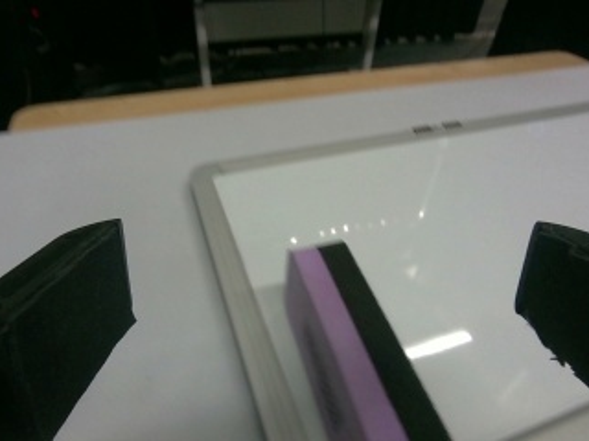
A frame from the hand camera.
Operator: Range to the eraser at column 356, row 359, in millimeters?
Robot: 150 mm, roughly.
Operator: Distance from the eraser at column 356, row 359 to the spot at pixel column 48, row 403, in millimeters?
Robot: 110 mm
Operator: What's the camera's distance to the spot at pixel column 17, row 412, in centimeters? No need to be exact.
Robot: The depth is 6 cm.
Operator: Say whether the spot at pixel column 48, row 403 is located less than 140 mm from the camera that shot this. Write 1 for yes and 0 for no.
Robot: 1
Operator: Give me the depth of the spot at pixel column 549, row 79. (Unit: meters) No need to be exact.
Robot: It's roughly 0.51 m from the lens.
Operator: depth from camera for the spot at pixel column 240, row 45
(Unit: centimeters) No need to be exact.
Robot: Close to 171 cm.
